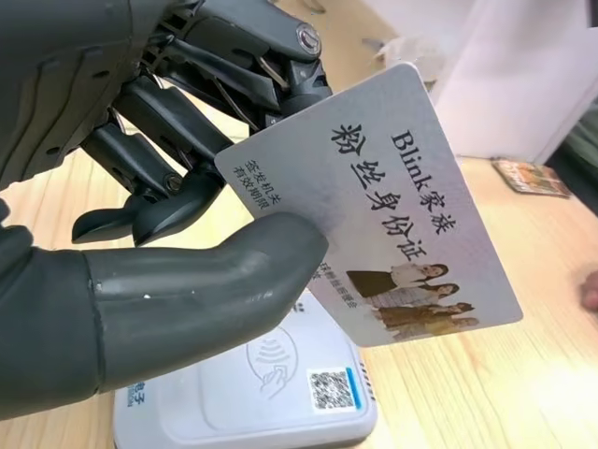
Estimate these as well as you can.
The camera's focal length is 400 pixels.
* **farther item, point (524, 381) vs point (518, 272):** point (518, 272)
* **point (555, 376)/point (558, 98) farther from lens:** point (558, 98)
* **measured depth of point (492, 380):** 24.4cm
